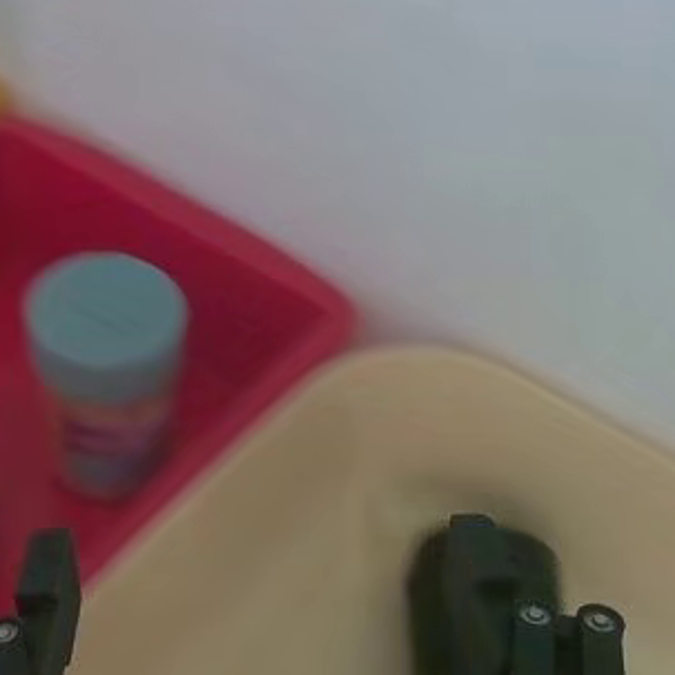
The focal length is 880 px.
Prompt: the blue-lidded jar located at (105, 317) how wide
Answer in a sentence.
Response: The blue-lidded jar located at (105, 317) is approximately 4.3 cm in width.

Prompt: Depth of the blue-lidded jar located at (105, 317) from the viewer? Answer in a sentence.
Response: The camera sees the blue-lidded jar located at (105, 317) at a depth of 27.0 cm.

